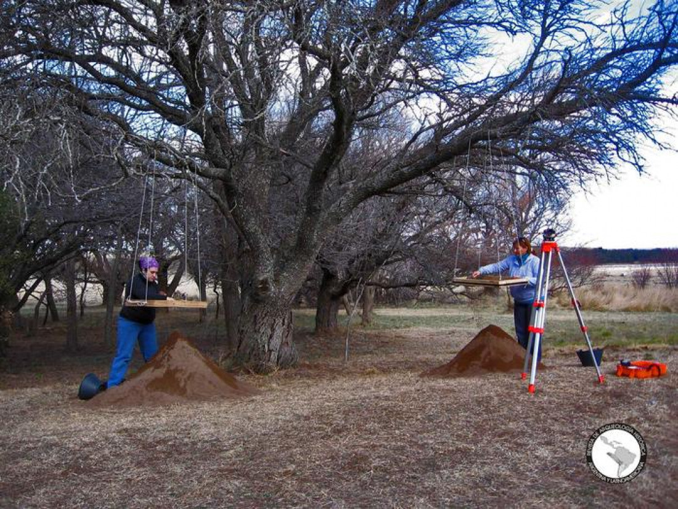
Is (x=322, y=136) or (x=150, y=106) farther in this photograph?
(x=322, y=136)

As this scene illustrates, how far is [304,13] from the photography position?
7.55 metres

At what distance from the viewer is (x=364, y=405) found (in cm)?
644

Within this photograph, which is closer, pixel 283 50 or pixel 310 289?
pixel 283 50

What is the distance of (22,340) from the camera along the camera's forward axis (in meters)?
24.6

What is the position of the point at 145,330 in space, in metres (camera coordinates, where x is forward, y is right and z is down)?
(8.14, -2.37, 0.93)

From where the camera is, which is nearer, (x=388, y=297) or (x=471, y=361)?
(x=471, y=361)

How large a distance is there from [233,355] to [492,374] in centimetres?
430

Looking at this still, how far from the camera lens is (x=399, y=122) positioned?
18766 mm

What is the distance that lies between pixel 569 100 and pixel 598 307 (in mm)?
21871

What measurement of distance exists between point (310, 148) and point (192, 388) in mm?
7735

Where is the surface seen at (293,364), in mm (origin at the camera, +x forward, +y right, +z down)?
(10492, -713, 1731)

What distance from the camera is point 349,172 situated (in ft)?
48.8

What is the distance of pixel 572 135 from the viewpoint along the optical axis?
7.68 meters

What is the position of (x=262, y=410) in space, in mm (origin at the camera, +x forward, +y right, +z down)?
(6699, -764, 1563)

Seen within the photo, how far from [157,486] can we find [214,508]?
1.94 feet

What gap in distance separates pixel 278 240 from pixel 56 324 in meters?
19.9

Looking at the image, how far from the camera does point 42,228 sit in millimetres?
14578

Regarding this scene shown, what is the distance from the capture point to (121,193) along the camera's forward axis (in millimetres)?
12953

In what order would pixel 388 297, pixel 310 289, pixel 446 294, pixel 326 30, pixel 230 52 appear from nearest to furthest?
pixel 326 30 → pixel 230 52 → pixel 310 289 → pixel 446 294 → pixel 388 297

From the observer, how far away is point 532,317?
23.2 feet

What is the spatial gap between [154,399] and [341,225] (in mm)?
7777

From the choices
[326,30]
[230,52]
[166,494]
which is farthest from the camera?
[230,52]
